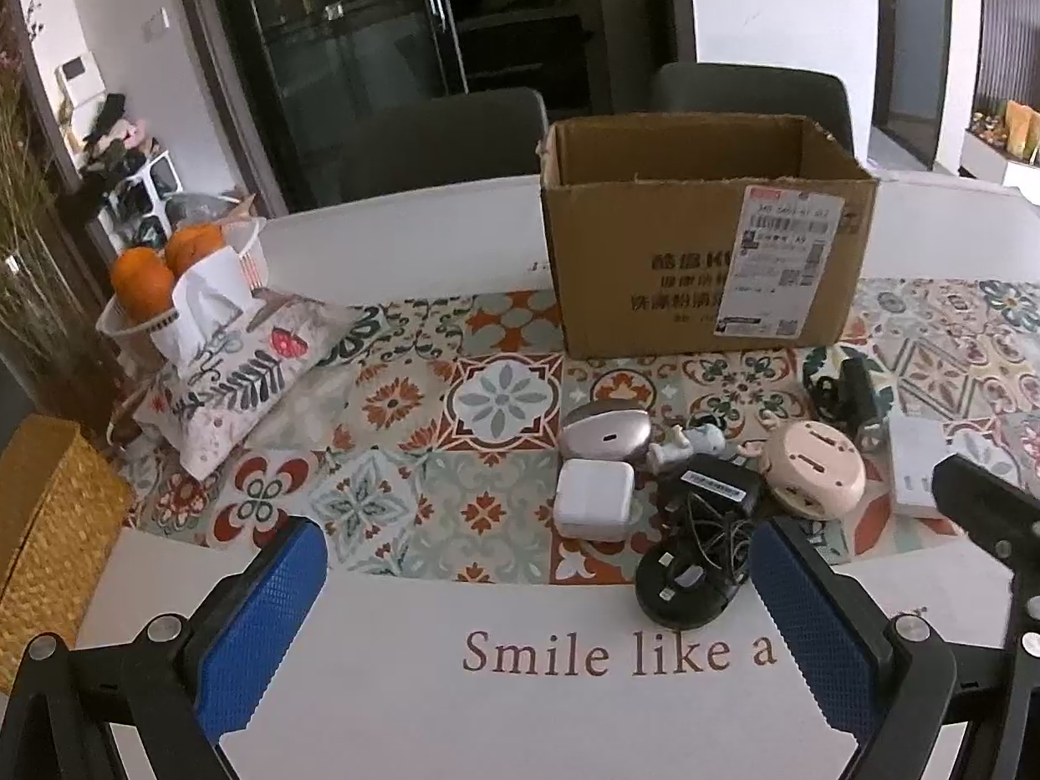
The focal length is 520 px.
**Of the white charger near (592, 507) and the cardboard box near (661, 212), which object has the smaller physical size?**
The white charger

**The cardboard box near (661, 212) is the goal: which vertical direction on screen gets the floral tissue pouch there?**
Up

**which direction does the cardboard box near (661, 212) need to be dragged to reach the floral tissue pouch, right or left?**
Left

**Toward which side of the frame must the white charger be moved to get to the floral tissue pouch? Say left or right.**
Left

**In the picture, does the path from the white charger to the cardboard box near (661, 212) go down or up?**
Up

